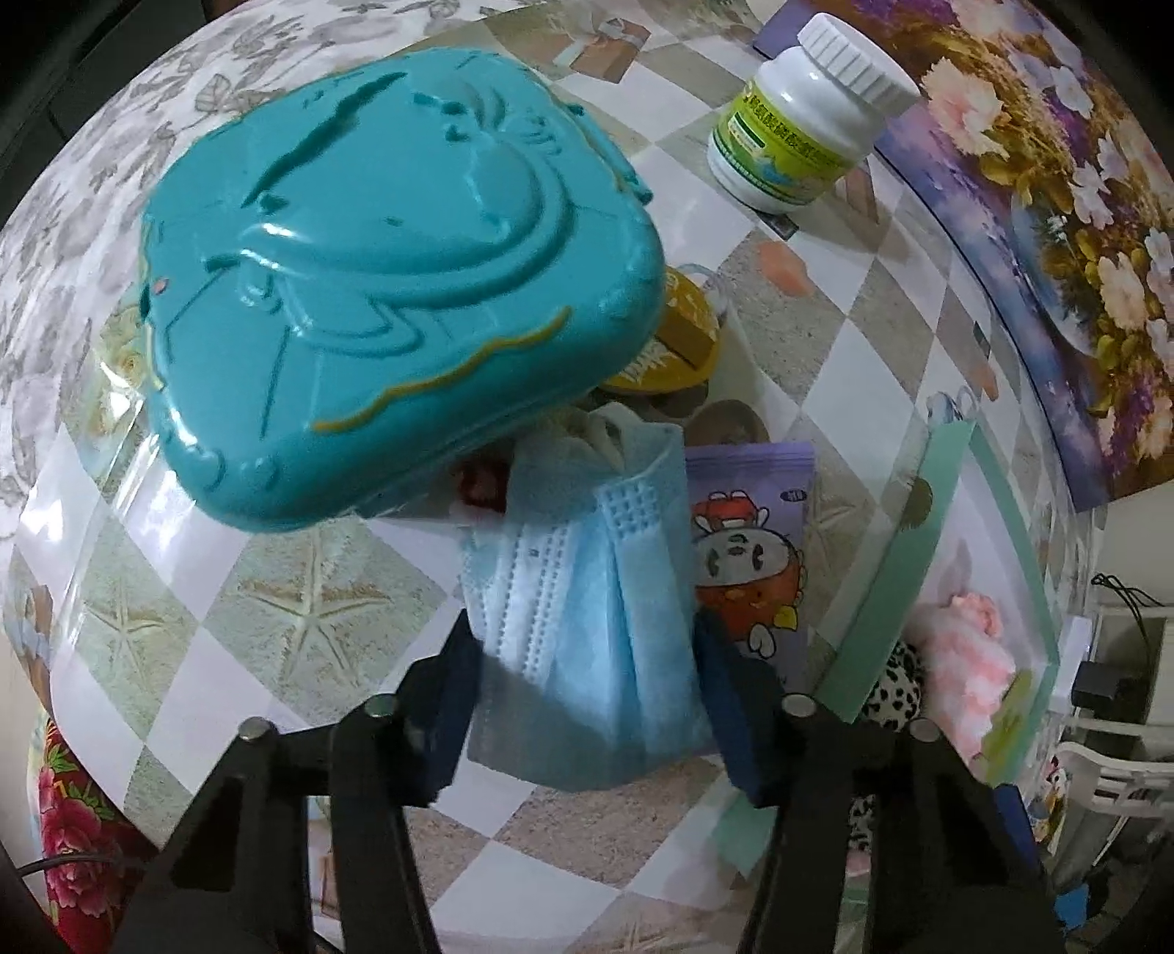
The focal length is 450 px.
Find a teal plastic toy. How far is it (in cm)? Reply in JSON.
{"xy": [413, 253], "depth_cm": 4.4}
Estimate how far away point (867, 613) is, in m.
0.157
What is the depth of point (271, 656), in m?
0.110
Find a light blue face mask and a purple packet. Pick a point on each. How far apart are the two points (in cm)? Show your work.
Light blue face mask: at (580, 584), depth: about 9.8 cm
Purple packet: at (748, 492), depth: about 13.2 cm
Offset in the image plane: about 5.5 cm
Depth offset = 13.2 - 9.8 = 3.4 cm
Straight-line distance = sqrt(offset in the image plane^2 + depth offset^2) = sqrt(5.5^2 + 3.4^2) = 6.5 cm
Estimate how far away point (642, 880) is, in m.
0.132
